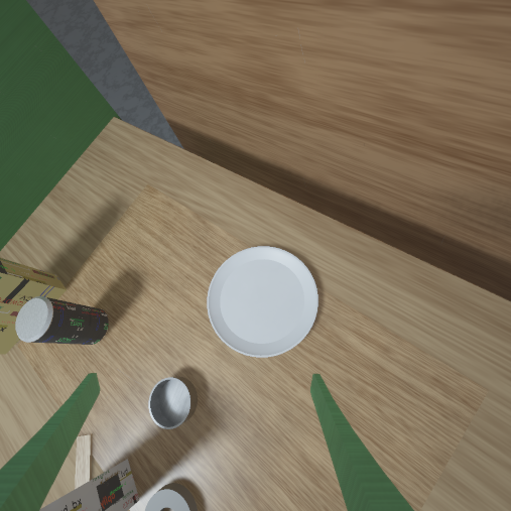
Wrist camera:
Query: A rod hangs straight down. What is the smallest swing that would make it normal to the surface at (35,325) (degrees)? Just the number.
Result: 0
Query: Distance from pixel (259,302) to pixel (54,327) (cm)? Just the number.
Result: 30.3
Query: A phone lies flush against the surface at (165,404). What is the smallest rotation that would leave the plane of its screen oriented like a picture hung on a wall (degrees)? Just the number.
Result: 89
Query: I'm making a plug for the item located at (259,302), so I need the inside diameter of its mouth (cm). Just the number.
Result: 16.9
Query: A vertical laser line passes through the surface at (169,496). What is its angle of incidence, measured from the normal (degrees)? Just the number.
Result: 1
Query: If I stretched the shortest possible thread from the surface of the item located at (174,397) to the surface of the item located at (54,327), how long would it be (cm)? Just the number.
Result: 14.6
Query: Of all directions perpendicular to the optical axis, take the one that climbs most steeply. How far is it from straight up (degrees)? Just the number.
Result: 67
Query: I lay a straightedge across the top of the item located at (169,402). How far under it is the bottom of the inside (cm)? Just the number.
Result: 2.4
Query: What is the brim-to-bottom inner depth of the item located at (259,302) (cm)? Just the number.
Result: 1.0
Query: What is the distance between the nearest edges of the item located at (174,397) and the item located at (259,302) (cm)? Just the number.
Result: 8.1
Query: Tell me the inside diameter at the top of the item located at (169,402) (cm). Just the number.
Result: 6.2
